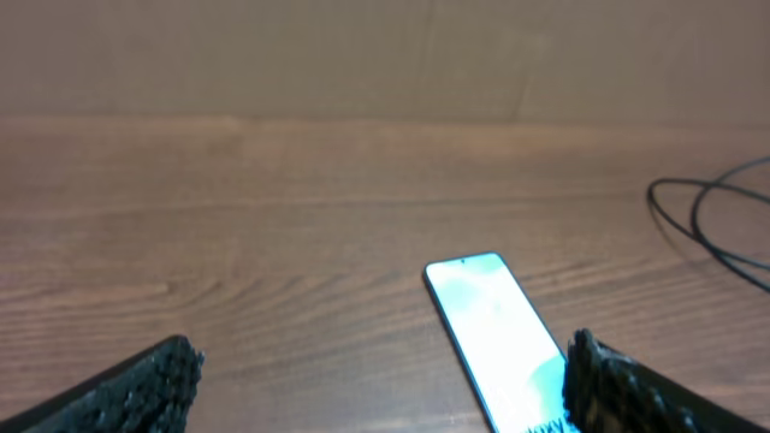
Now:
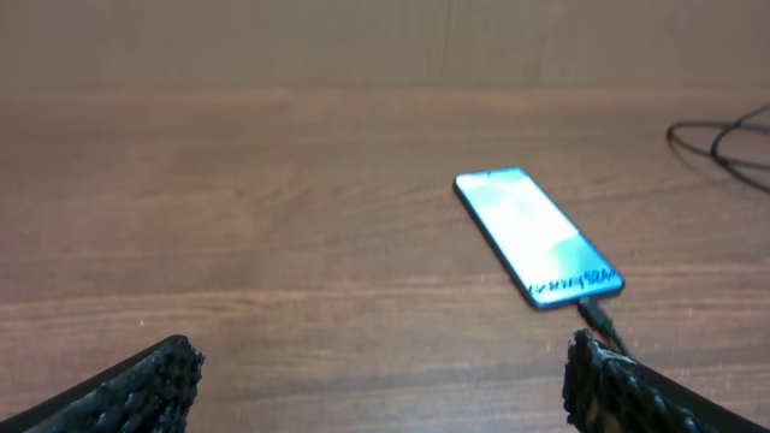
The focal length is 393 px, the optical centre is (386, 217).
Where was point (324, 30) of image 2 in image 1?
[279, 56]
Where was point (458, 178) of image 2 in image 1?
[429, 267]
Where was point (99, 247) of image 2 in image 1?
out of view
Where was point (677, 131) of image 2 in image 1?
[658, 191]
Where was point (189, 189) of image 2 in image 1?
[109, 281]
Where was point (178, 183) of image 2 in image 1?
[96, 270]
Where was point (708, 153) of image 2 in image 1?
[686, 224]
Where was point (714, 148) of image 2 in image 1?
[693, 216]
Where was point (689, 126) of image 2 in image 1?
[670, 184]
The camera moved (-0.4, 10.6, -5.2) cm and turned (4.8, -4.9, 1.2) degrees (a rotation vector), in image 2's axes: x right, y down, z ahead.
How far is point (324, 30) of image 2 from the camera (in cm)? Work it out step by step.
Same point in image 1: (279, 56)
Lens distortion: small
Corrected for the turn = (279, 56) rotated by (-4.8, 4.9, -1.2) degrees = (314, 98)
Shift in y = 98 - 30 = 68 px
Pixels from centre = 98 - 217 = -119 px
Depth = (focal length * move down - pixels from centre * move ahead) / shift = (393 * 10.6 - (-119) * (-5.2)) / 68 = (4165.8 - 618.8) / 68 = 3547 / 68 = 52.2 cm
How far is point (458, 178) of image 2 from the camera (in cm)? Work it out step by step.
Same point in image 1: (429, 267)
Lens distortion: small
Corrected for the turn = (429, 267) rotated by (-4.8, 4.9, -1.2) degrees = (466, 301)
Shift in y = 301 - 178 = 123 px
Pixels from centre = 301 - 217 = 84 px
Depth = (focal length * move down - pixels from centre * move ahead) / shift = (393 * 10.6 - 84 * (-5.2)) / 123 = (4165.8 - (-436.8)) / 123 = 4602.6 / 123 = 37.4 cm
